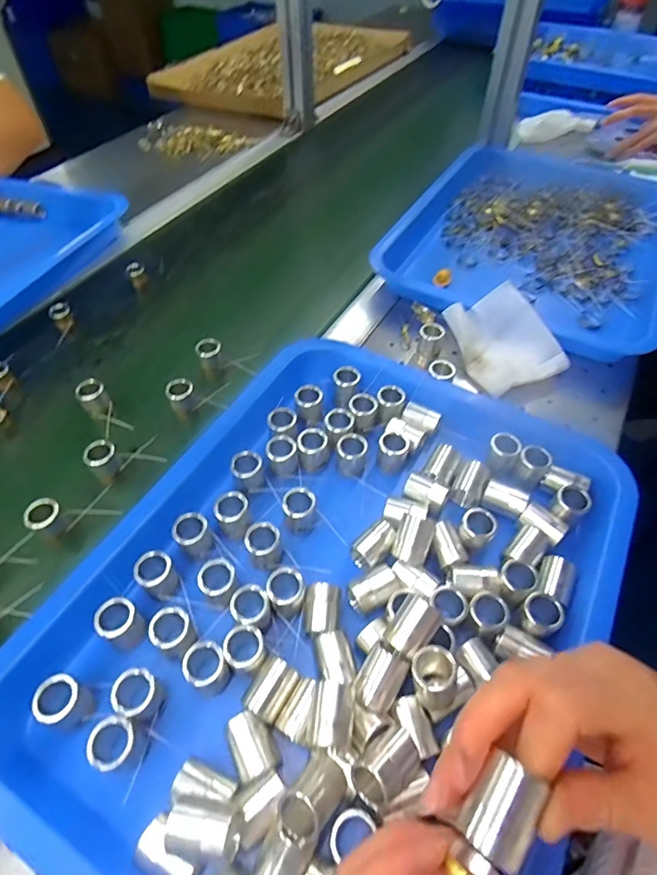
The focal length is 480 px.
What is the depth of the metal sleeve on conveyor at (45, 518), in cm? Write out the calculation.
Edges: (23, 523), (68, 523)
Actual span ≈ 3.2 cm
Span in the image = 68 - 23 = 45 px
Depth = focal length · actual span / span in the image = 480 · 3.2 / 45 = 34.1 cm
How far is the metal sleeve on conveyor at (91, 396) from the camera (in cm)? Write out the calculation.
Edges: (82, 380), (107, 417)
Actual span ≈ 3.9 cm
Span in the image = √((107 - 82)² + (417 - 380)²) = 45 px
Depth = focal length · actual span / span in the image = 480 · 3.9 / 45 = 41.6 cm
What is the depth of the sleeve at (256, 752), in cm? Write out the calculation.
Edges: (237, 714), (263, 775)
Actual span ≈ 3.6 cm
Span in the image = √((263 - 237)² + (775 - 714)²) = 66 px
Depth = focal length · actual span / span in the image = 480 · 3.6 / 66 = 26.2 cm
